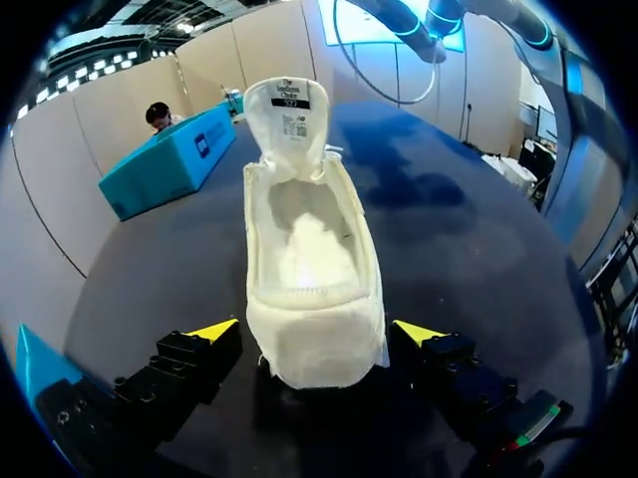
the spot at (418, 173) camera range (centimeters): 31
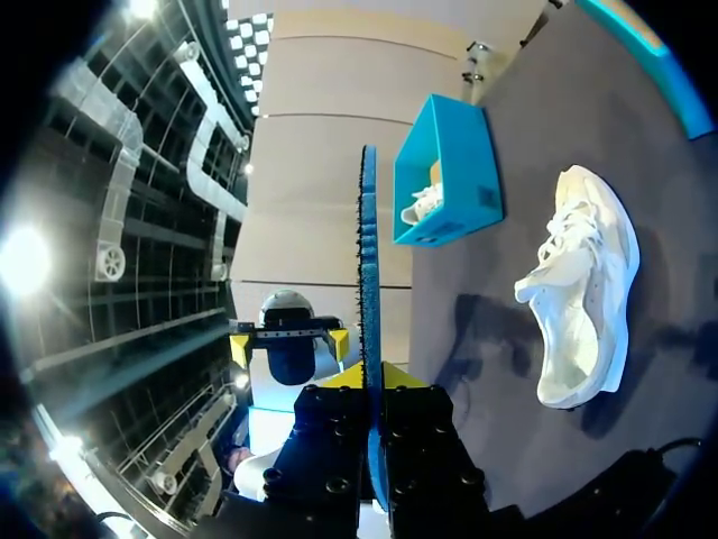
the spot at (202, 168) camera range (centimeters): 412
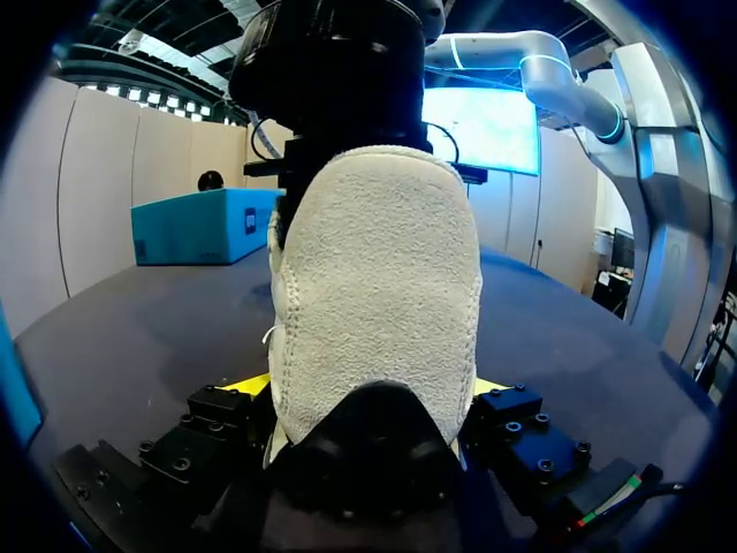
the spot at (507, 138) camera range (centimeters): 124
